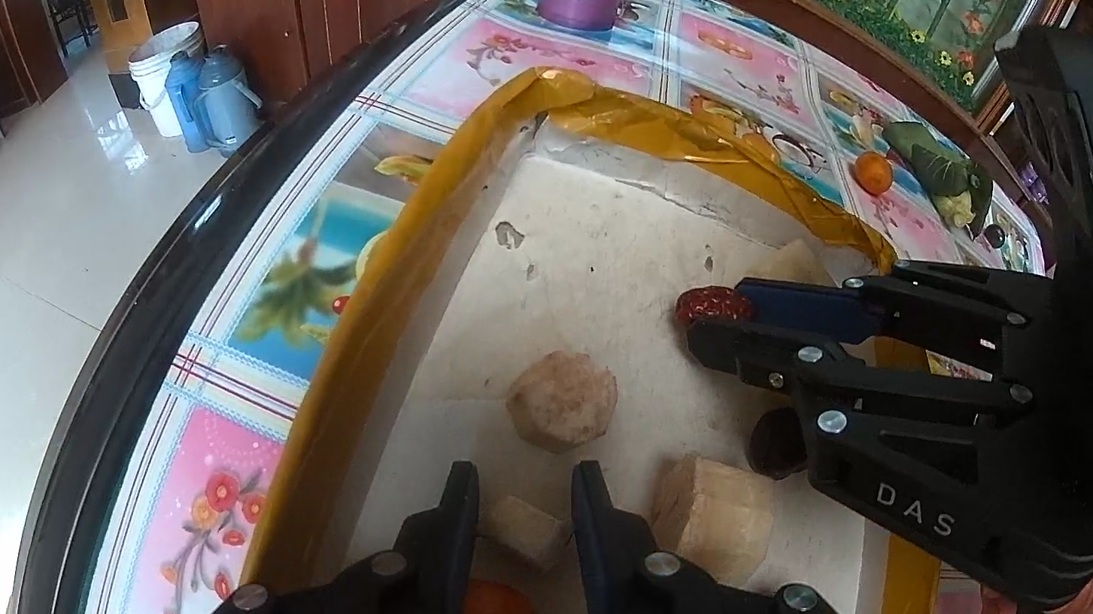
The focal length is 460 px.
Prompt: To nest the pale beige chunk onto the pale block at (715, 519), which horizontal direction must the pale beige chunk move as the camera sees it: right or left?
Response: right

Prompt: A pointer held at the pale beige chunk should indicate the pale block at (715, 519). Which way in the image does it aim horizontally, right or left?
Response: right

